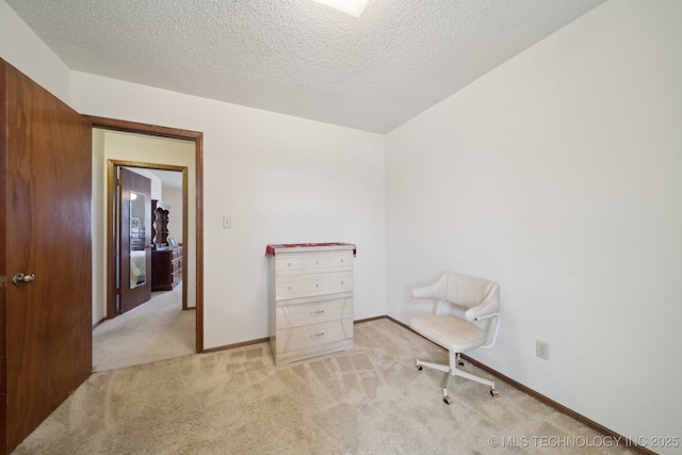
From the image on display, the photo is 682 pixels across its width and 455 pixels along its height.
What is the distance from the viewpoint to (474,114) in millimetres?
2164

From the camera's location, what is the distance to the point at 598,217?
146cm

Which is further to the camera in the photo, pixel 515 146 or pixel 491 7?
pixel 515 146

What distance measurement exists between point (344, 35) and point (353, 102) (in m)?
0.88

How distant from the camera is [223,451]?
4.35 ft

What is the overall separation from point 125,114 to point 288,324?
2404 millimetres

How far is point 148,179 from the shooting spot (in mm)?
4262

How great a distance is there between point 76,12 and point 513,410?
12.5 feet

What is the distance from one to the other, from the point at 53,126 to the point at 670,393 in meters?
3.99

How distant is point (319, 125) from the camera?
9.64 feet

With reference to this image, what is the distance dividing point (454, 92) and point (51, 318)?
3.69 meters

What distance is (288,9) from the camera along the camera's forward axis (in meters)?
1.44

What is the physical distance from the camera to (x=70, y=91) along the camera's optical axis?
6.64 ft

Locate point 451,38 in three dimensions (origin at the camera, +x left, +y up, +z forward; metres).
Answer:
(-0.77, 1.32, 1.66)

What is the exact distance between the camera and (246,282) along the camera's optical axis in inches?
101

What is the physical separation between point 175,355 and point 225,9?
9.42 feet

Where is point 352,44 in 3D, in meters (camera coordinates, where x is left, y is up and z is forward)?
(-0.08, 1.32, 1.71)

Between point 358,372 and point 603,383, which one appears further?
point 358,372

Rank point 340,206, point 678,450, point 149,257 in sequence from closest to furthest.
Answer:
point 678,450 < point 340,206 < point 149,257

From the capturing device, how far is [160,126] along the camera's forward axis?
2.23m

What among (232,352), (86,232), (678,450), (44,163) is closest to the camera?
(678,450)

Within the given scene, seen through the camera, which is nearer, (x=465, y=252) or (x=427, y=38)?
(x=427, y=38)

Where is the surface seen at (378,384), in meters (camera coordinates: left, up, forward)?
(-0.30, -1.25, 1.90)
